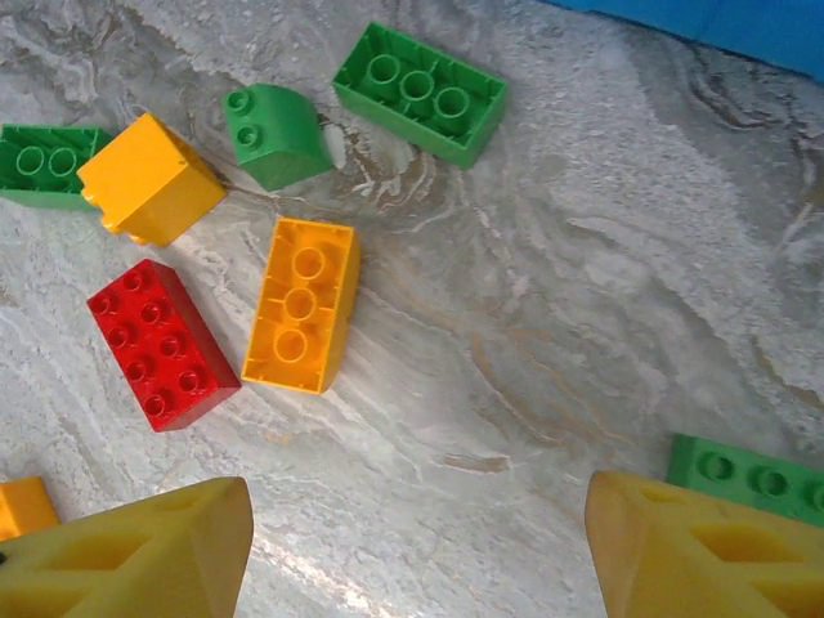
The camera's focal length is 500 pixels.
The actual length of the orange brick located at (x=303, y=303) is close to 64 mm.
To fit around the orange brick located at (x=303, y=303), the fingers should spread 35 mm.
